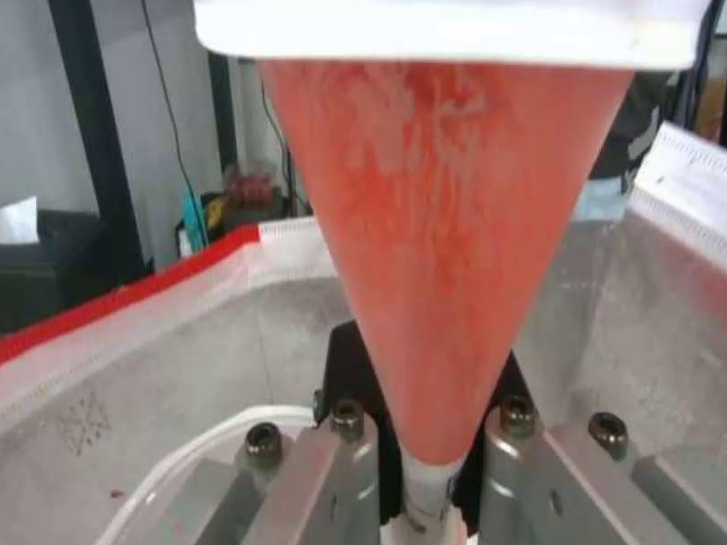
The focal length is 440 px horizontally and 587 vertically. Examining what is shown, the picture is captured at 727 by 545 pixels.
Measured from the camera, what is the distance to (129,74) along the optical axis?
89.2cm

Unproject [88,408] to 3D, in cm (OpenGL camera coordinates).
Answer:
(-12.0, -4.5, -19.5)

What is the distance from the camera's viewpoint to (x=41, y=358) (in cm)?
18.0

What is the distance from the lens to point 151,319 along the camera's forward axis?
0.200m

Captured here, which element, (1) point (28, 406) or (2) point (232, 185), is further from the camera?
(2) point (232, 185)

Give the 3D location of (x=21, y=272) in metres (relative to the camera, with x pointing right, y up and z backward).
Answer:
(-0.437, 0.000, -0.574)

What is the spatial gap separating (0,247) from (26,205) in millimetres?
55

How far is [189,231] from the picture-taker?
3.162 ft

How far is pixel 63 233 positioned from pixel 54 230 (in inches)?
0.54

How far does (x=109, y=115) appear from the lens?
2.408 feet

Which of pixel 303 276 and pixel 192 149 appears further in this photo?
pixel 192 149

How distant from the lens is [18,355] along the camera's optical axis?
0.577 feet

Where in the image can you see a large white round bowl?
(183,465)

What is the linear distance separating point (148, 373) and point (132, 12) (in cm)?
86.2

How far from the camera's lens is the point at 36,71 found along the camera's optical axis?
2.343ft

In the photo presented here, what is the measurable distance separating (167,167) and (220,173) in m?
0.232

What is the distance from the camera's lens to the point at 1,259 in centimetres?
58.7

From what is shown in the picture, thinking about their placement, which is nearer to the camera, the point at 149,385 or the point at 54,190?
the point at 149,385
